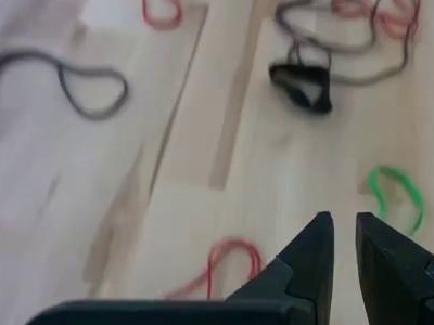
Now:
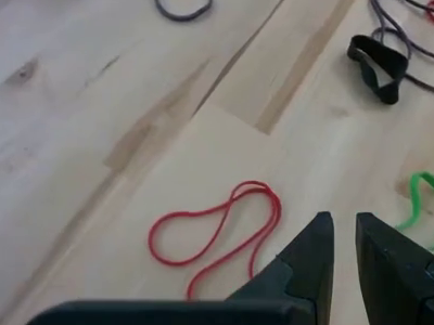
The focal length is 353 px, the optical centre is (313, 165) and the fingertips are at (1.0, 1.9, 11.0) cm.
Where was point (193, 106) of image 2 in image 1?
[146, 191]
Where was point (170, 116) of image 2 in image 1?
[129, 210]
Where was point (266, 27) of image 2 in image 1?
[186, 88]
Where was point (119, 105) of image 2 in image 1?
[78, 220]
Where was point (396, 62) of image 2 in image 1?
[318, 73]
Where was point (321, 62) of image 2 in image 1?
[249, 99]
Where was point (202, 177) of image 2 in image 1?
[177, 254]
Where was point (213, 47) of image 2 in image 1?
[143, 127]
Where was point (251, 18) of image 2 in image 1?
[169, 86]
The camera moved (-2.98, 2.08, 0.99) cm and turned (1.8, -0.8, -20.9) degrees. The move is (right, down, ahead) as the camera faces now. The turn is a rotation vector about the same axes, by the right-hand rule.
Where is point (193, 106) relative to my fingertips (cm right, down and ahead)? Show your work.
Match in image 1: (146, 191)
Lens distortion: small
Without the rotation = (146, 191) rotated by (-1.8, 0.8, 20.9) degrees = (152, 142)
Shift in x = 152 − 193 = -41 px
Pixels from centre = 152 − 313 = -161 px
Depth = (focal length × move right − pixels from centre × move ahead) ÷ shift = (353 × (-2.98) − (-161) × 0.99) ÷ (-41) = (-1051.94 − (-159.39)) ÷ (-41) = -892.55 ÷ (-41) = 21.8 cm
Right of the camera = (x − centre x) × depth ÷ focal length = (193 − 313) × 21.8 ÷ 353 = -7.4 cm
Down from the camera = (y − centre y) × depth ÷ focal length = (106 − 165) × 21.8 ÷ 353 = -3.6 cm
From the fingertips = (right, down, depth) − fingertips = (-7.4, -3.6, 21.8) − (1.0, 1.9, 11.0) = (-8.4, -5.5, 10.8) cm
Between the fingers? no
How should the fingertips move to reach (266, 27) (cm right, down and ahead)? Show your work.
Match in image 1: (186, 88)
Lens distortion: small
Without the rotation = (186, 88) rotated by (-1.8, 0.8, 20.9) degrees = (226, 61)
Shift in x = 226 − 266 = -40 px
Pixels from centre = 226 − 313 = -87 px
Depth = (focal length × move right − pixels from centre × move ahead) ÷ shift = (353 × (-2.98) − (-87) × 0.99) ÷ (-40) = (-1051.94 − (-86.13)) ÷ (-40) = -965.81 ÷ (-40) = 24.1 cm
Right of the camera = (x − centre x) × depth ÷ focal length = (266 − 313) × 24.1 ÷ 353 = -3.2 cm
Down from the camera = (y − centre y) × depth ÷ focal length = (27 − 165) × 24.1 ÷ 353 = -9.4 cm
From the fingertips = (right, down, depth) − fingertips = (-3.2, -9.4, 24.1) − (1.0, 1.9, 11.0) = (-4.2, -11.3, 13.1) cm
Between the fingers? no
